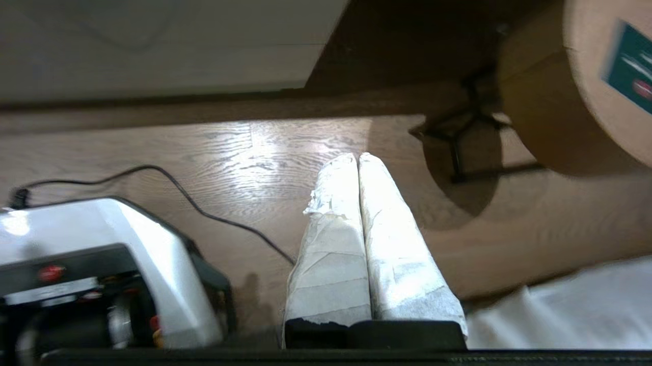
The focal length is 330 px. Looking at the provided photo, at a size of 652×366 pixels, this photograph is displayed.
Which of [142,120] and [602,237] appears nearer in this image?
[142,120]

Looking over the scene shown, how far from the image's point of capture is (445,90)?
1.106 meters

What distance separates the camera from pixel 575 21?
52.5 cm

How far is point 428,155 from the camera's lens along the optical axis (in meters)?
1.069

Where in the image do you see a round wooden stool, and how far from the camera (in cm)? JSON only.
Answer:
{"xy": [586, 77], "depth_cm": 51.9}

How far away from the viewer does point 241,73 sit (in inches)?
29.68

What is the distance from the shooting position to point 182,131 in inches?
35.30

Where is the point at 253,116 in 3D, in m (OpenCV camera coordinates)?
(-0.216, -0.200, 0.944)

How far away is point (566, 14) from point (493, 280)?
2.754 ft

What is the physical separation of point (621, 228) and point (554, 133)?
1016 millimetres

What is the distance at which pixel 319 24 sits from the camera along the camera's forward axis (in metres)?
0.592

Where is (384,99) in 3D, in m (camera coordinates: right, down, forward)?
(0.179, -0.275, 1.046)

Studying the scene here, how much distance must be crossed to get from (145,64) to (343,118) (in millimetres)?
545

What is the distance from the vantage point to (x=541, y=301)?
74.2 cm

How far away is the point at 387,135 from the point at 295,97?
31.2 centimetres

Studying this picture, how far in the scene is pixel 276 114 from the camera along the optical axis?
96.1 centimetres

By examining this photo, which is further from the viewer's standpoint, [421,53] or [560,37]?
[421,53]

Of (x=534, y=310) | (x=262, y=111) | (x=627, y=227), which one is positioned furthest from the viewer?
(x=627, y=227)
